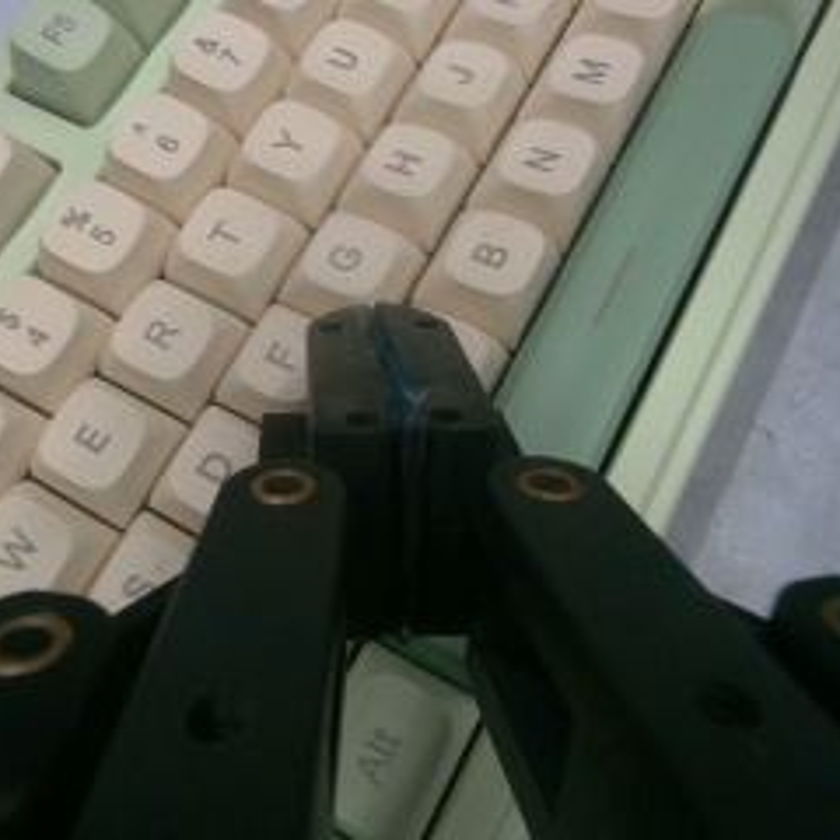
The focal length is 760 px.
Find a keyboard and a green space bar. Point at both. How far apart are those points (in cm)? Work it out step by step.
Keyboard: pixel (204, 169), depth ≈ 12.4 cm
Green space bar: pixel (575, 372), depth ≈ 10.6 cm
Difference across the image ≈ 6.5 cm
Depth difference = 12.4 - 10.6 = 1.8 cm
Straight-line distance = sqrt(difference across the image^2 + depth difference^2) = sqrt(6.5^2 + 1.8^2) = 6.7 cm
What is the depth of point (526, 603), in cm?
6.9
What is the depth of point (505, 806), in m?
0.096
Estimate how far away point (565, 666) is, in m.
0.062
